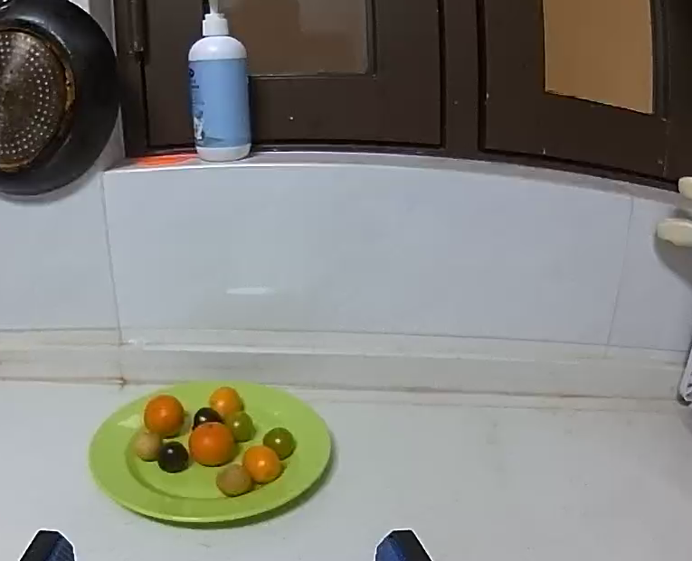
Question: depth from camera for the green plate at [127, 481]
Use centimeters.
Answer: The camera is 40.9 cm from the green plate at [127, 481].

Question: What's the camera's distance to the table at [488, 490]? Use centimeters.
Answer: 45.5 cm, roughly.

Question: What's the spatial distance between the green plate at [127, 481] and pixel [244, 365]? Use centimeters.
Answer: The distance is about 21.5 cm.

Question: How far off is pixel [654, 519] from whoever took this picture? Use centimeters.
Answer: It's about 41.8 cm away.

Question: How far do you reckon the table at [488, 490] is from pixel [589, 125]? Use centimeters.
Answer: approx 43.5 cm

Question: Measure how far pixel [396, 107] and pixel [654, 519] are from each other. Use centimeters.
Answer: Estimated: 48.7 cm.

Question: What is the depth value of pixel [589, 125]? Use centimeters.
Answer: It's roughly 61.1 cm from the lens.

